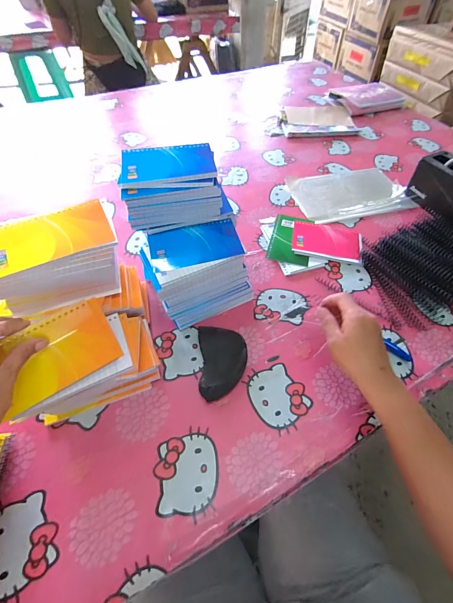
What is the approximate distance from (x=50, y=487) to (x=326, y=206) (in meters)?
0.647

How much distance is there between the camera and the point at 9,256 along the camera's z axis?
1.128ft

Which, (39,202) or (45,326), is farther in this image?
(39,202)

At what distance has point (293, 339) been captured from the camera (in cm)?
47.1

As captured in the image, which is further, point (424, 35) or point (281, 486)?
point (424, 35)

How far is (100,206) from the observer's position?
1.261ft

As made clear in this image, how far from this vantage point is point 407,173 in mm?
690

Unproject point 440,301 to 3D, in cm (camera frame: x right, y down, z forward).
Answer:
(35.5, -0.2, 48.2)

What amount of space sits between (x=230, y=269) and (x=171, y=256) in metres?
0.087

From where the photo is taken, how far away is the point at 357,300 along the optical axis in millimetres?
501

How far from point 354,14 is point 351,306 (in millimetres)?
2638

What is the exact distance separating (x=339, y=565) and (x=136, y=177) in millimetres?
570

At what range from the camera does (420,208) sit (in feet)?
1.953

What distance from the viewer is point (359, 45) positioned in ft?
6.414

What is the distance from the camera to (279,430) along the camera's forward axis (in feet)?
1.323

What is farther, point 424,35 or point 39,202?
point 424,35

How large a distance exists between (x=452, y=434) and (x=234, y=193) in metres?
1.188

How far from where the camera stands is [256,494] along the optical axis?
0.368 m

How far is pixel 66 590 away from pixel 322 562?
0.296 metres

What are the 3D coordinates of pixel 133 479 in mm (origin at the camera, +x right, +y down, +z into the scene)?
(-107, 204, 381)

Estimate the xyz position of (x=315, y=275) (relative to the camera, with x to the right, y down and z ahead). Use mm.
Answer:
(160, -49, 529)

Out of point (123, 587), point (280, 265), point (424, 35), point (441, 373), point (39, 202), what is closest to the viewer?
point (123, 587)

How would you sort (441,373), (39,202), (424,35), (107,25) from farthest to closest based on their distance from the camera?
1. (424,35)
2. (107,25)
3. (39,202)
4. (441,373)
